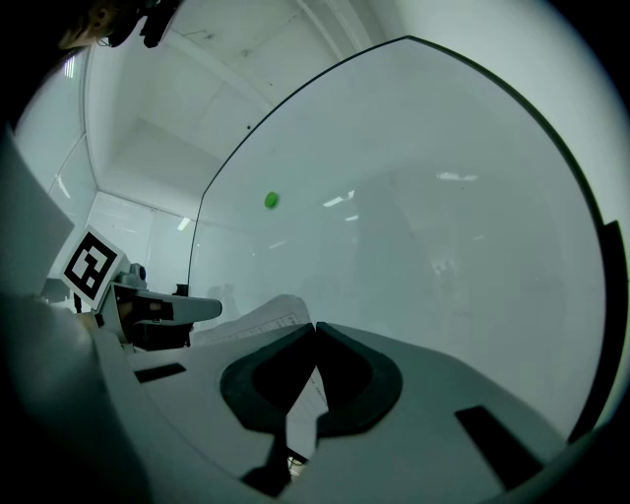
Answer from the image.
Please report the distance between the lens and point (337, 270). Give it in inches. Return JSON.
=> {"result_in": 6.0}
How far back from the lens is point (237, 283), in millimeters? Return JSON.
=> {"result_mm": 274}
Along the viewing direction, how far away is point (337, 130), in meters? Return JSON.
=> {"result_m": 0.194}
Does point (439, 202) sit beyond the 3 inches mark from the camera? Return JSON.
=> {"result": true}
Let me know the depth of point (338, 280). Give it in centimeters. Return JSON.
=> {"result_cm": 14.9}
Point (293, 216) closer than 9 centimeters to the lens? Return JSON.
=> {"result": false}
